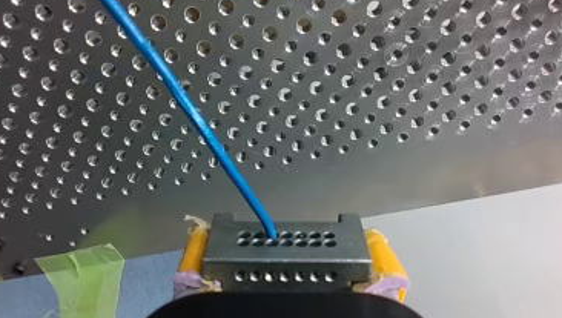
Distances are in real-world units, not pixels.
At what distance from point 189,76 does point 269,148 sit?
0.07 m

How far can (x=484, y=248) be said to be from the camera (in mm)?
377

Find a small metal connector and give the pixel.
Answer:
[287,254]

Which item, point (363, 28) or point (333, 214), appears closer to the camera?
point (363, 28)

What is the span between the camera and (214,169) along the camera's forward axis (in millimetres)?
327

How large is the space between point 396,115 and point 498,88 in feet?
0.21

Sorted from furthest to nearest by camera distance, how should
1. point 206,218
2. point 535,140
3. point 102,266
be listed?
point 102,266 > point 206,218 > point 535,140

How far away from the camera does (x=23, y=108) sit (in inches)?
11.67

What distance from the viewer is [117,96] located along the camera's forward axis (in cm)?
29.3

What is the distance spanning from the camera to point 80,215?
0.35 m

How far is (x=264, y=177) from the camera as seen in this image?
0.33 metres

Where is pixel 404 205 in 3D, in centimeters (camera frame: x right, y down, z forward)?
(9.3, 3.5, 34.8)

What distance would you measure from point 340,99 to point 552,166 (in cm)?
16.3

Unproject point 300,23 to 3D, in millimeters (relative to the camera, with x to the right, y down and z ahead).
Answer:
(11, -77, 267)

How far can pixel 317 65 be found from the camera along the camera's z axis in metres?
0.28

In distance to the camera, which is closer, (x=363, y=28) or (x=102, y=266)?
(x=363, y=28)

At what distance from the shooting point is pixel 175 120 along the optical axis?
0.993ft
